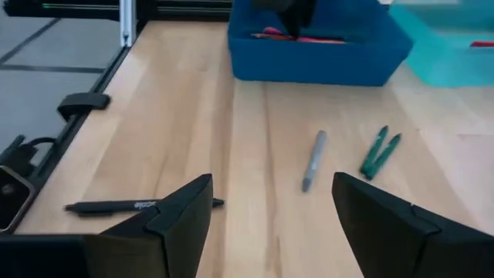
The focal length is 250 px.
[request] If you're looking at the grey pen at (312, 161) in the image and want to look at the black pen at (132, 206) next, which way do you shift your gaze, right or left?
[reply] Left.
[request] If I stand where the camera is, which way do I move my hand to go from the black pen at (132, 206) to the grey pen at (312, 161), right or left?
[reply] Right.
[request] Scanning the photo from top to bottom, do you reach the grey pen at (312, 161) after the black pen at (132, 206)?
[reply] No.
